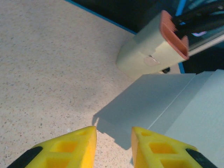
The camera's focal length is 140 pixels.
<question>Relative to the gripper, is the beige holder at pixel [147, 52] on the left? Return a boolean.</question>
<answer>False</answer>
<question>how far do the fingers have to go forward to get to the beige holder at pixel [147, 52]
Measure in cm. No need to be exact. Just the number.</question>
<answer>33</answer>
